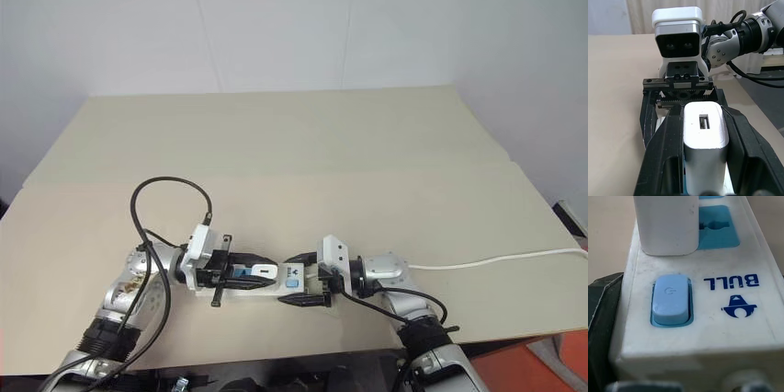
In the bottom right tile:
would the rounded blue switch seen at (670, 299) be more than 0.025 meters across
No
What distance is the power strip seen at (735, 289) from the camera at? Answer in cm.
Looks like 8 centimeters.
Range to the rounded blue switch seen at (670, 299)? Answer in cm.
Estimated at 8 centimeters.
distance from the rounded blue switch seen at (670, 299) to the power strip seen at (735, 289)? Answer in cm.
The distance is about 2 centimeters.
